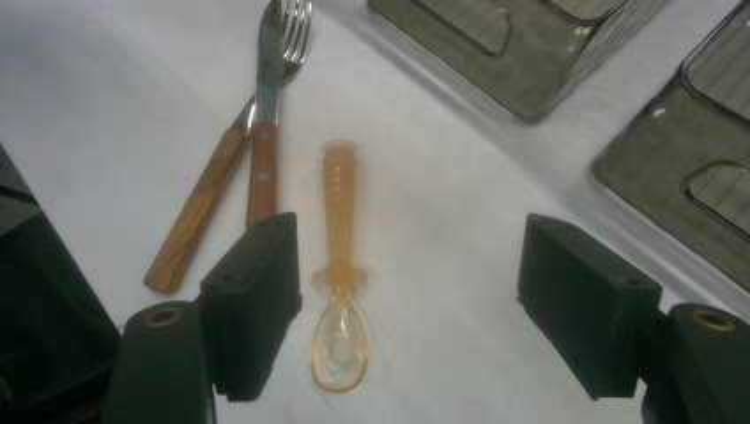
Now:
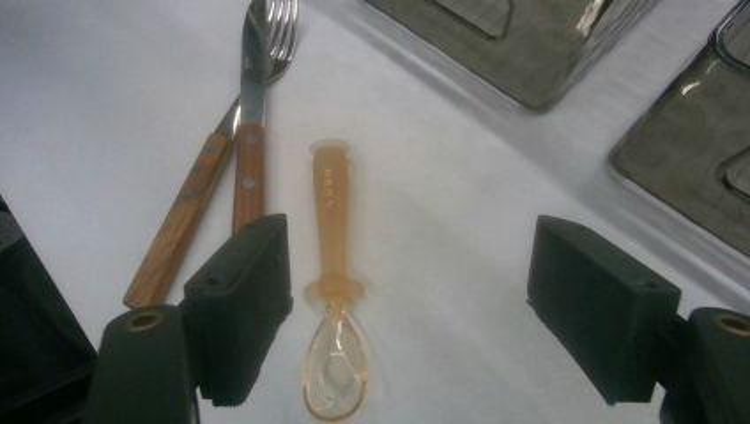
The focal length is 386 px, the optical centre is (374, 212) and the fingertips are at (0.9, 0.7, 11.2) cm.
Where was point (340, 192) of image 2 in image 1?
[347, 189]
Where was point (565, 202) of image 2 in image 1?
[550, 205]
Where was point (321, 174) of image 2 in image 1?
[330, 171]
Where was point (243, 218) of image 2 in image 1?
[257, 209]
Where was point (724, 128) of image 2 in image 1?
[689, 148]
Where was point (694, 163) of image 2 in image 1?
[663, 176]
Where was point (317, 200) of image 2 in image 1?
[326, 195]
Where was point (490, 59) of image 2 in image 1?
[488, 72]
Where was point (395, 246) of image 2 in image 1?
[396, 240]
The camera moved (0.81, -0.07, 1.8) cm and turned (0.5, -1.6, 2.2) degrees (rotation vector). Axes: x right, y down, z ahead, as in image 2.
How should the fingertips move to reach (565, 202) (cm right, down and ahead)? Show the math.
Same point in image 1: (550, 205)
Lens distortion: small
With the camera's turn undone = (550, 205) rotated by (-0.5, 1.6, -2.2) degrees = (563, 201)
Disparity in x = 563 - 565 = -2 px, too small to triangulate
Estimated depth ≈ 18.8 cm
Right of the camera = (x - centre x) * depth / focal length = (565 - 374) * 18.8 / 386 = 9.3 cm
Down from the camera = (y - centre y) * depth / focal length = (202 - 212) * 18.8 / 386 = -0.5 cm
From the fingertips = (right, down, depth) - fingertips = (9.3, -0.5, 18.8) - (0.9, 0.7, 11.2) = (8.4, -1.2, 7.6) cm
Would the fingertips close on that exact spot? no
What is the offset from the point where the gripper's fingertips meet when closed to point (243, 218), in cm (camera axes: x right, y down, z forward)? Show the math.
Same point in image 1: (257, 209)
Lens distortion: small
With the camera's turn undone = (257, 209) rotated by (-0.5, 1.6, -2.2) degrees = (269, 217)
Disparity in x = 269 - 243 = 26 px
Pixels from centre = 269 - 374 = -105 px
Depth = (focal length * move right - pixels from centre * move ahead) / disparity = (386 * 0.81 - (-105) * 1.8) / 26 = (312.66 - (-189)) / 26 = 501.66 / 26 = 19.3 cm
Right of the camera = (x - centre x) * depth / focal length = (243 - 374) * 19.3 / 386 = -6.6 cm
Down from the camera = (y - centre y) * depth / focal length = (218 - 212) * 19.3 / 386 = 0.3 cm
From the fingertips = (right, down, depth) - fingertips = (-6.6, 0.3, 19.3) - (0.9, 0.7, 11.2) = (-7.5, -0.4, 8.1) cm
Would the fingertips close on that exact spot? no
